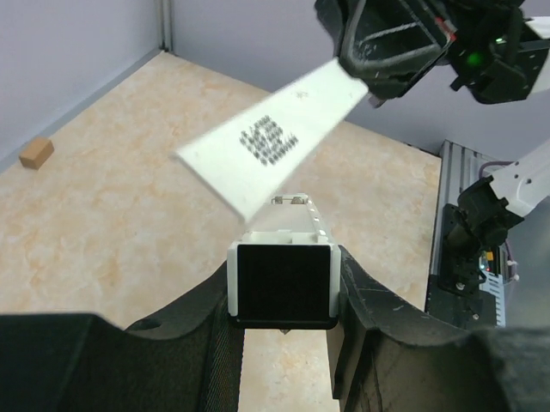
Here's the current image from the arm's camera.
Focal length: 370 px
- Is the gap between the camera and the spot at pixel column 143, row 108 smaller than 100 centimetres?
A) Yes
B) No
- A) Yes
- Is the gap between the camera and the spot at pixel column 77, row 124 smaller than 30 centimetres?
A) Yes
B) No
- B) No
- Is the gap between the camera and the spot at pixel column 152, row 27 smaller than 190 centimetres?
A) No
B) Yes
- B) Yes
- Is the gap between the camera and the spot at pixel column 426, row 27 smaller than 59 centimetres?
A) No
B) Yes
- B) Yes
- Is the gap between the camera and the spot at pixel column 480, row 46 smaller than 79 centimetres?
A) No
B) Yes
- B) Yes
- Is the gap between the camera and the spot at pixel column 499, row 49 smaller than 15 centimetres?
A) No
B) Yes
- A) No
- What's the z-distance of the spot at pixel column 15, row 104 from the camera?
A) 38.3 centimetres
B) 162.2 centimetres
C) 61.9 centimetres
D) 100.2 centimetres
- C) 61.9 centimetres
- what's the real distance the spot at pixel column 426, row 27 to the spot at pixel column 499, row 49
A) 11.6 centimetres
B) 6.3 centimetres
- A) 11.6 centimetres
